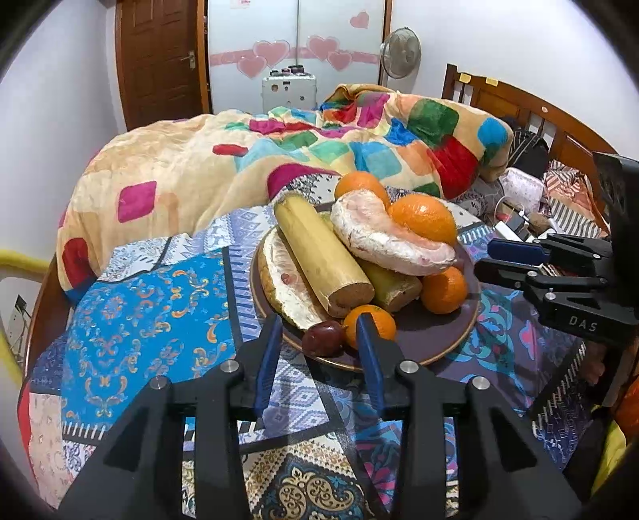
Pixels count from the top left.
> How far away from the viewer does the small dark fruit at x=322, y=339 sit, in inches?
5.3
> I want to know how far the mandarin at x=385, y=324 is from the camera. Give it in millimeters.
140
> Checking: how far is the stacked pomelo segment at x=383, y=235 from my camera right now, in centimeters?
14.9
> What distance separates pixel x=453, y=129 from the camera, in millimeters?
513
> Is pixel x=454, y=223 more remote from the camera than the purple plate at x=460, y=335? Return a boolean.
True
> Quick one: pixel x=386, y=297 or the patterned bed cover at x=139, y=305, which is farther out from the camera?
patterned bed cover at x=139, y=305
